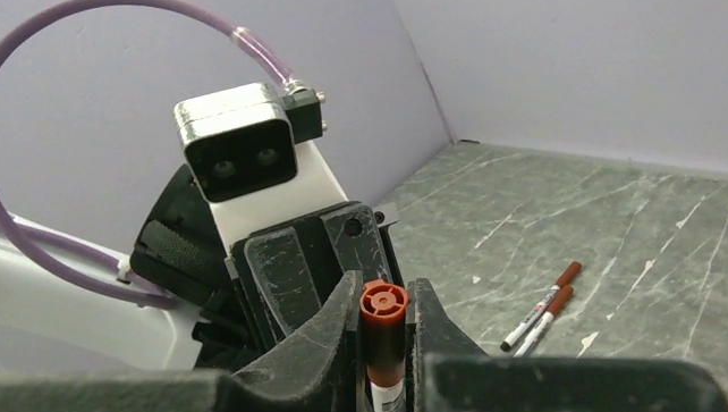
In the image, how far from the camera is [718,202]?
1.760 feet

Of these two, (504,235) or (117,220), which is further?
(117,220)

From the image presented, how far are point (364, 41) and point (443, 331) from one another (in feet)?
2.748

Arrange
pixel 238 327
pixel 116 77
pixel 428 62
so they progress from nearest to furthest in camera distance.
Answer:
pixel 238 327 → pixel 116 77 → pixel 428 62

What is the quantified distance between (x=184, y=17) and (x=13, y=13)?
190mm

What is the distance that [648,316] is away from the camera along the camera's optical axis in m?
0.464

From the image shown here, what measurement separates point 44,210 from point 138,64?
0.743ft

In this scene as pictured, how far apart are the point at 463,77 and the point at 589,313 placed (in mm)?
513

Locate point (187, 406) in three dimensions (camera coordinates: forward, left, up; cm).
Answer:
(3.6, 1.2, -1.4)

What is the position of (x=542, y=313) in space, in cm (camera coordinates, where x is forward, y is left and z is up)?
(52.5, -19.9, -11.9)

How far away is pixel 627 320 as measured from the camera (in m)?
0.471

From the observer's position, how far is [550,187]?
71.4 centimetres

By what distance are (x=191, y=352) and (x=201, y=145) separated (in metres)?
0.163

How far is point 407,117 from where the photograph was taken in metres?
0.953

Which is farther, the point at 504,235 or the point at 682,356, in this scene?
the point at 504,235

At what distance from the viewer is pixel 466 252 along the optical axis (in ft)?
2.237

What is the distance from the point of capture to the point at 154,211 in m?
0.281

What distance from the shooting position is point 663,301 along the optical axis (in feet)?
1.535

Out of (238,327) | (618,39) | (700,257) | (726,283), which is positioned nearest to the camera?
(238,327)

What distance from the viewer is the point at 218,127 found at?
0.633 ft

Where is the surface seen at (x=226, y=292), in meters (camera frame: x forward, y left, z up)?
(0.289, 0.078, -0.050)

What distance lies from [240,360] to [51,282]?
0.377 feet

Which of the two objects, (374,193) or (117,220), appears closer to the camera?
(117,220)
